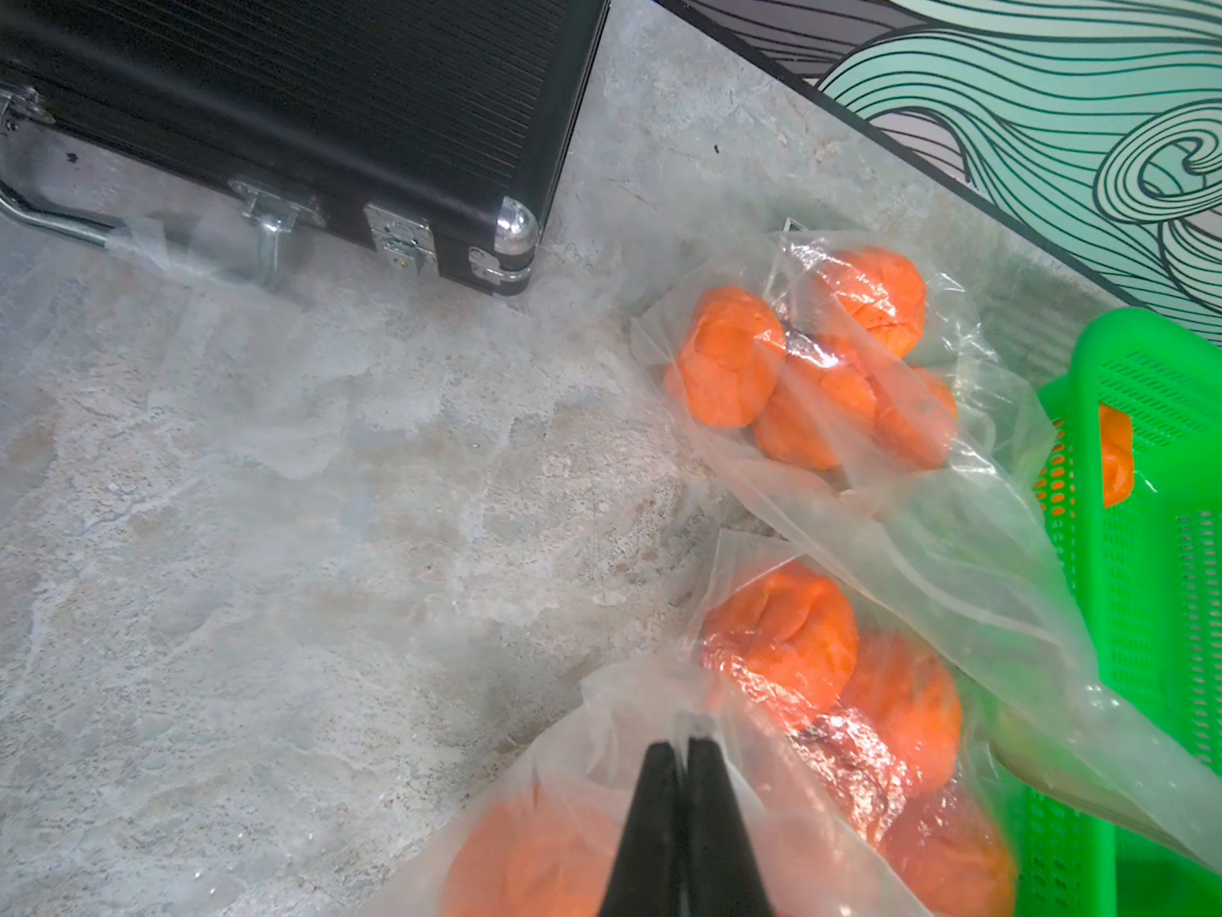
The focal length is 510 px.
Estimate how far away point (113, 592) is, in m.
0.20
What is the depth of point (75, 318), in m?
0.21
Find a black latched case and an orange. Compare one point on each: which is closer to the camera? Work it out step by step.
Black latched case: at (394, 112), depth ≈ 20.6 cm
Orange: at (720, 380), depth ≈ 24.7 cm
Comparison: 20.6 < 24.7
Closer: black latched case
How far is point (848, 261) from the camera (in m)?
0.27
